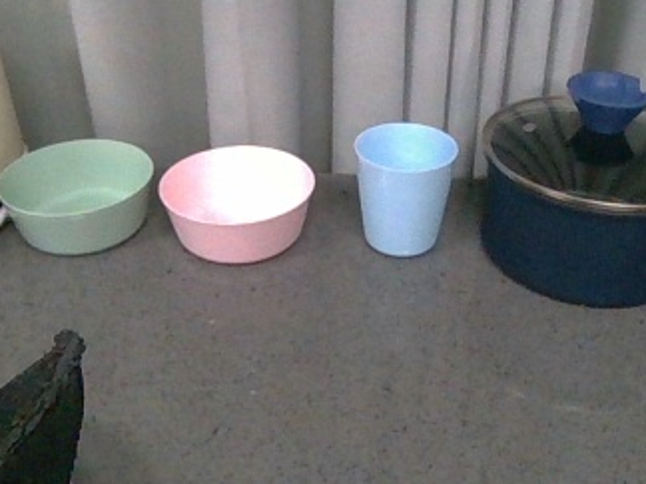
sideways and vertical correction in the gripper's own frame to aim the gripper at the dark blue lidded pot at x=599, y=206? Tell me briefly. It's 154 mm right and 188 mm down.
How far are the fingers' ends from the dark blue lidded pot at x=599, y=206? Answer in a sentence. From the fingertips, the distance to the dark blue lidded pot at x=599, y=206 comes to 429 mm.
